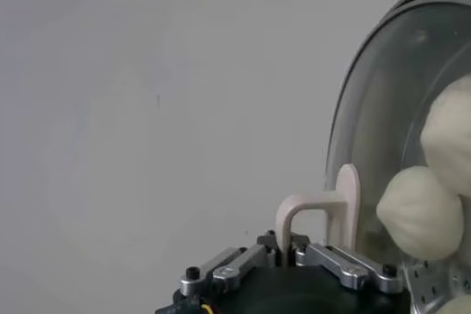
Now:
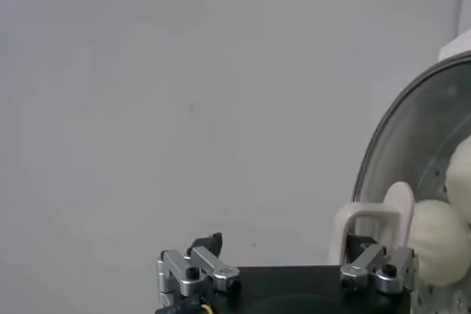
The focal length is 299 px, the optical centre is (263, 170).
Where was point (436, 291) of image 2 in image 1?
[431, 265]
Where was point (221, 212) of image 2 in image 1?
[207, 203]
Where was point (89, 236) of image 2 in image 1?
[76, 246]
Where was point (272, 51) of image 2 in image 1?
[237, 24]
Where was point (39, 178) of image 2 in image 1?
[14, 193]
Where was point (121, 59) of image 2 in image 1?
[76, 56]
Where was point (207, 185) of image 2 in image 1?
[187, 177]
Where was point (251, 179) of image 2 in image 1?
[233, 165]
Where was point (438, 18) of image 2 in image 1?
out of view
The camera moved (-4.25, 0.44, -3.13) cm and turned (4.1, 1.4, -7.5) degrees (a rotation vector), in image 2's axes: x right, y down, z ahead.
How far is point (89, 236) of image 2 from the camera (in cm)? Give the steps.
Match in image 1: (76, 246)
Lens distortion: small
Without the rotation = (76, 246) rotated by (-4.1, -1.4, 7.5) degrees = (52, 244)
Shift in x = 52 − 89 = -37 px
Pixels from centre = 52 − 263 = -211 px
Depth = (focal length × move right − pixels from centre × move ahead) ÷ shift = (299 × (-4.25) − (-211) × (-3.13)) ÷ (-37) = (-1270.75 − 660.43) ÷ (-37) = -1931.18 ÷ (-37) = 52.2 cm
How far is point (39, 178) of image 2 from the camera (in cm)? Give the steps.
Match in image 1: (14, 193)
Lens distortion: small
Without the rotation = (14, 193) rotated by (-4.1, -1.4, 7.5) degrees = (-2, 181)
Shift in x = -2 − 39 = -41 px
Pixels from centre = -2 − 263 = -265 px
Depth = (focal length × move right − pixels from centre × move ahead) ÷ shift = (299 × (-4.25) − (-265) × (-3.13)) ÷ (-41) = (-1270.75 − 829.45) ÷ (-41) = -2100.2 ÷ (-41) = 51.2 cm
